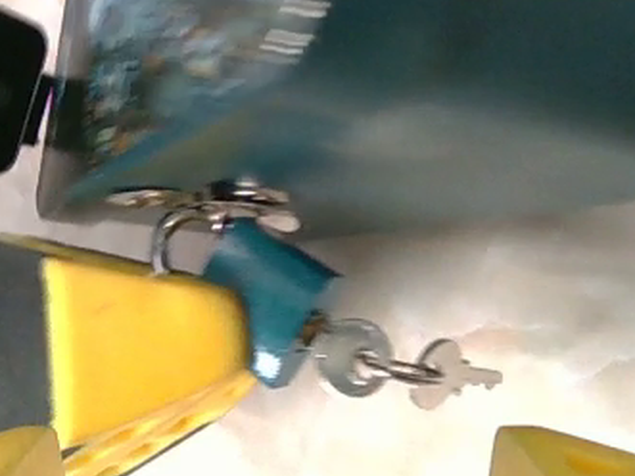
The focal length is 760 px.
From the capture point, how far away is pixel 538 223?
177 millimetres

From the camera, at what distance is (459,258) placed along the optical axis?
0.630 feet

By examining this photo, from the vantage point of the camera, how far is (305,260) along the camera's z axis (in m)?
0.144

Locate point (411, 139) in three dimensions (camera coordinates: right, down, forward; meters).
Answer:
(0.012, -0.013, 0.097)

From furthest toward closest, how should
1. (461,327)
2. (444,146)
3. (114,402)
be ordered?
1. (461,327)
2. (114,402)
3. (444,146)

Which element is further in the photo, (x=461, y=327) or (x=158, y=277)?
(x=461, y=327)

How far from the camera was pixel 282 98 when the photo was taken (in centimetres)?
8.0

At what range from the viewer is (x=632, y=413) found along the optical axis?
15.7 centimetres

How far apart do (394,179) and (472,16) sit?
0.048 metres

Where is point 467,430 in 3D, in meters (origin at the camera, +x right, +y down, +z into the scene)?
(0.035, 0.045, 0.184)

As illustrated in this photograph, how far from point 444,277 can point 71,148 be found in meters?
0.096

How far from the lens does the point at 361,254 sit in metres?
0.217

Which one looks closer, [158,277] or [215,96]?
[215,96]

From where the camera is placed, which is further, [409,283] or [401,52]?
[409,283]

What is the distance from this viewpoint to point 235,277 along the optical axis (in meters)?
0.146

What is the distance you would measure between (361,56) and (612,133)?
1.58 inches

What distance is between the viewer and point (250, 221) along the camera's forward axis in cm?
14.8

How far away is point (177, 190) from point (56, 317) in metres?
0.032

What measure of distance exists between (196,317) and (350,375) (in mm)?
30

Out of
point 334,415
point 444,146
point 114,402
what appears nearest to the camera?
point 444,146

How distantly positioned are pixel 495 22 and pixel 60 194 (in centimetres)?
12.1

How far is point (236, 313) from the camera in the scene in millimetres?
143

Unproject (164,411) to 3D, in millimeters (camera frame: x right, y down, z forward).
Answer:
(-29, 32, 141)
